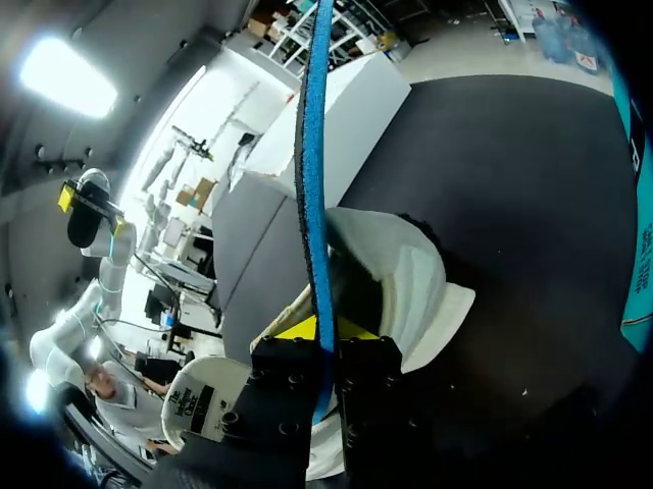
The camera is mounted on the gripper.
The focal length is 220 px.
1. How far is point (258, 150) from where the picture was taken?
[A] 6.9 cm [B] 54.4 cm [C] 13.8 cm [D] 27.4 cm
B
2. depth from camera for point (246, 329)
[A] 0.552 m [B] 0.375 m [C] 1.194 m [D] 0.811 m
B
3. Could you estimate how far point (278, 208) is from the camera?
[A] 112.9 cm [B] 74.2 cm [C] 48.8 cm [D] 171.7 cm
C
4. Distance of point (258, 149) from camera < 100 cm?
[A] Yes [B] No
A
